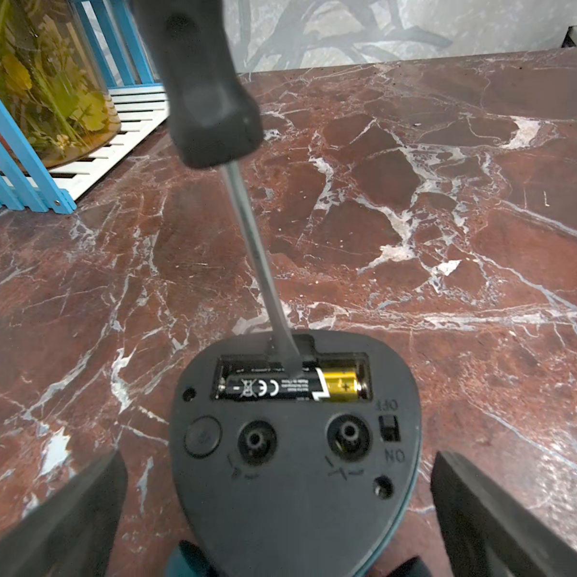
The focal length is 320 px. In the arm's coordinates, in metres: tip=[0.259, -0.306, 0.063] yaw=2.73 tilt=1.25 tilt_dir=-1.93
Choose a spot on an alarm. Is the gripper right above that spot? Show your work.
Alarm: pixel (296, 498)
Spot straight below the gripper: (278, 472)
Offset right in the picture ≈ 0.005 m
Offset up in the picture ≈ -0.007 m
Picture right, in the arm's axes = (cos(yaw), sin(yaw)) = (cos(2.73), sin(2.73)) = (-0.916, 0.400)
Picture up, in the arm's axes = (-sin(yaw), cos(yaw)) = (-0.400, -0.916)
Move = offset right · picture right + offset up · picture up = 0.005 · (-0.916, 0.400) + (-0.007) · (-0.400, -0.916) = (-0.002, 0.008) m
New position = tip + move = (0.259, -0.306) + (-0.002, 0.008) = (0.257, -0.298) m
Distance to move = √((-0.002)² + 0.008²) = 0.008 m
Lined up (within 0.02 m)? 0.008 < 0.02, so yes
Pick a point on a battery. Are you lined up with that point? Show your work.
Battery: pixel (291, 385)
Spot straight below the gripper: (278, 472)
Offset right in the picture ≈ 0.005 m
Offset up in the picture ≈ 0.027 m
Picture right, in the arm's axes = (cos(yaw), sin(yaw)) = (cos(2.73), sin(2.73)) = (-0.916, 0.400)
Picture up, in the arm's axes = (-sin(yaw), cos(yaw)) = (-0.400, -0.916)
Move = offset right · picture right + offset up · picture up = 0.005 · (-0.916, 0.400) + 0.027 · (-0.400, -0.916) = (-0.015, -0.023) m
New position = tip + move = (0.259, -0.306) + (-0.015, -0.023) = (0.244, -0.329) m
Distance to move = √((-0.015)² + (-0.023)²) = 0.027 m
Lined up (within 0.02 m)? 0.027 ≥ 0.02, so no
